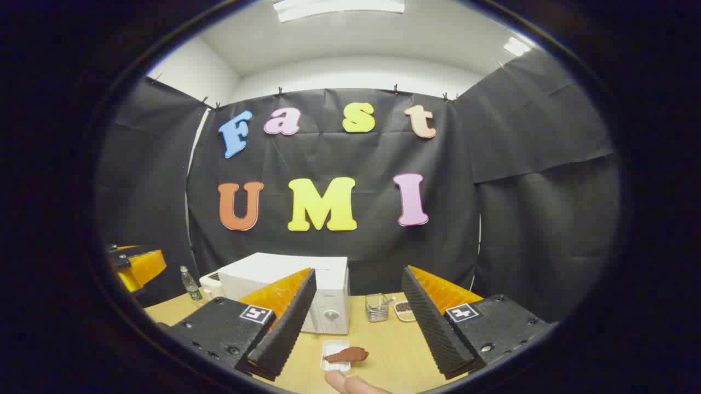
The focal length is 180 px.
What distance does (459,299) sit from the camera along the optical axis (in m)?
0.076

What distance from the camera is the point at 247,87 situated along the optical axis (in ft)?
2.849

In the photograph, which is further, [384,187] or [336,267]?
[384,187]

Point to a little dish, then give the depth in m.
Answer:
[405, 310], 0.517 m

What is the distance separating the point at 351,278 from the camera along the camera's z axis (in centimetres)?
78.6

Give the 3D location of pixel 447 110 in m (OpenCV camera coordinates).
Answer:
(0.665, -0.720, 0.944)

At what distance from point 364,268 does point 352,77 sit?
1.553m

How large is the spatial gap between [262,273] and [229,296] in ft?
0.535

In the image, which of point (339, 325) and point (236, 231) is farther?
point (236, 231)

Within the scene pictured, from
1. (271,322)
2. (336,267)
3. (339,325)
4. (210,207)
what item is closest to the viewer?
(271,322)

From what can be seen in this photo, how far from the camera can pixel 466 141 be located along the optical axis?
89.3 cm

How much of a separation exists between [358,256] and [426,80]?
159.8cm

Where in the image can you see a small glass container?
[376, 306]

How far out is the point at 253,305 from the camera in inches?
2.92

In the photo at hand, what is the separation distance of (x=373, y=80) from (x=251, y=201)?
1.347 m

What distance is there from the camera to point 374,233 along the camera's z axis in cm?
82.5

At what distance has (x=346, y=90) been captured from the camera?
945mm

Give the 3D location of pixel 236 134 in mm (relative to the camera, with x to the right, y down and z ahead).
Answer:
(-709, -464, 836)

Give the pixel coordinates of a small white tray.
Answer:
[332, 350]

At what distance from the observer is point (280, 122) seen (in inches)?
34.94
